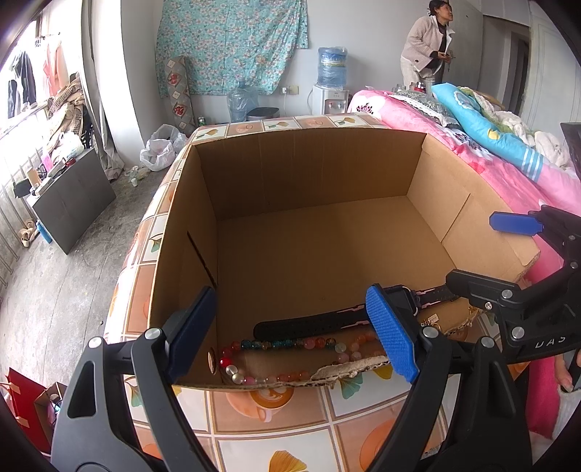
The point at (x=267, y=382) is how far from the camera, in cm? 16.7 centimeters.
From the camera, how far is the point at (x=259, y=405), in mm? 153 millimeters.
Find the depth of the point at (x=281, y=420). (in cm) 14.3 centimeters.
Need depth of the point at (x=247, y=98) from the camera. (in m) 1.649 meters.
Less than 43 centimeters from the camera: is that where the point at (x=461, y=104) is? No.
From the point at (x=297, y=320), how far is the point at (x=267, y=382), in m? 0.069 meters.
